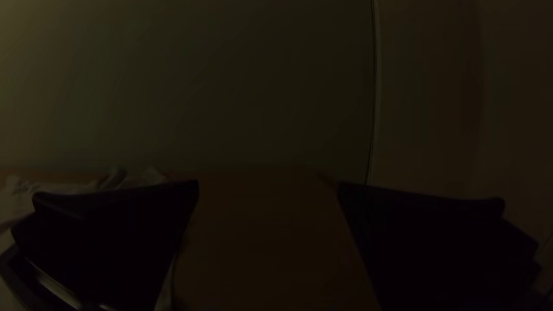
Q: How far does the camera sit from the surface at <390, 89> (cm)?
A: 63.2 centimetres
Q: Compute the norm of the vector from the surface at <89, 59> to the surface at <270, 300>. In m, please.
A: 0.692 metres
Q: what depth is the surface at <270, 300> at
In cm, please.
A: 19.9 centimetres
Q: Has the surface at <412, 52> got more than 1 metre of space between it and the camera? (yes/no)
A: no
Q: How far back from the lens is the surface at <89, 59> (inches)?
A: 16.4 inches
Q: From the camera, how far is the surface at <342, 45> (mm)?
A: 600 millimetres
